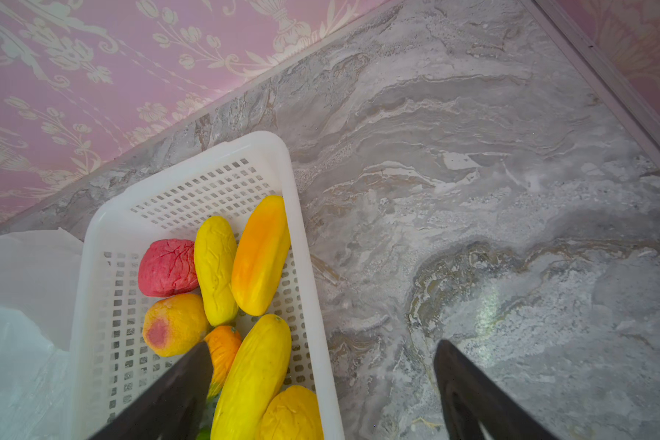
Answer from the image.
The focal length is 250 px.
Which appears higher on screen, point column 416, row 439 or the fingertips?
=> the fingertips
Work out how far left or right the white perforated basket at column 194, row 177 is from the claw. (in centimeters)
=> 13.3 centimeters to the left
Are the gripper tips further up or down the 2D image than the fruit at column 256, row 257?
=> down
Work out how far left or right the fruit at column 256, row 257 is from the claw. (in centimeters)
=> 6.6 centimeters to the left
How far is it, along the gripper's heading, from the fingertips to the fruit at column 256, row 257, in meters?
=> 0.158 meters
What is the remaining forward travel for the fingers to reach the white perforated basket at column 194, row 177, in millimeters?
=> 195 millimeters
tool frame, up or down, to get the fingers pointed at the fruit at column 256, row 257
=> down
